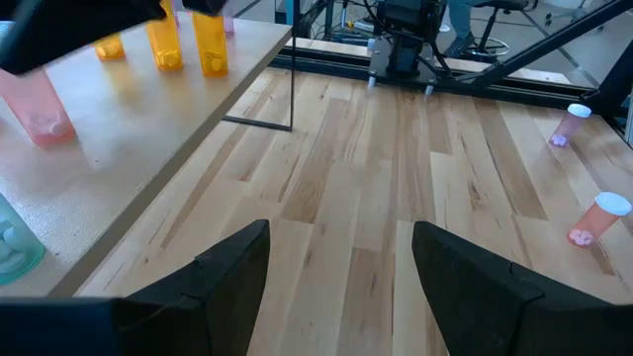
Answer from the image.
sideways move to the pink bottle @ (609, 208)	right: 10.8 inches
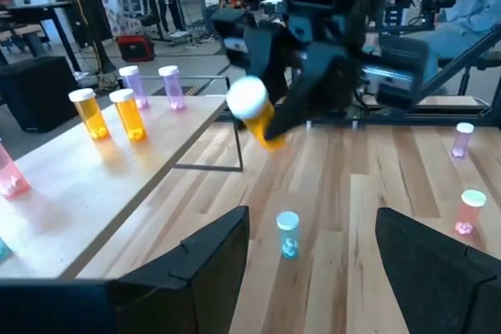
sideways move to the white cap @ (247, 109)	left: 1.6 inches
